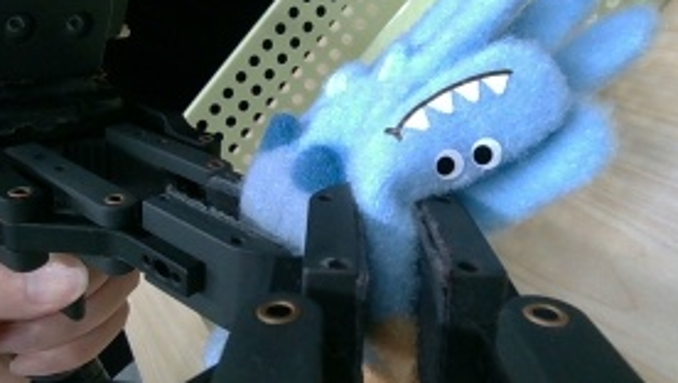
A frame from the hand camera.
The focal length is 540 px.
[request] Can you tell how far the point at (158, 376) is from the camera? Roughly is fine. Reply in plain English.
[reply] Depth: 393mm.
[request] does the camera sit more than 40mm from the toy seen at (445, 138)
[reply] yes
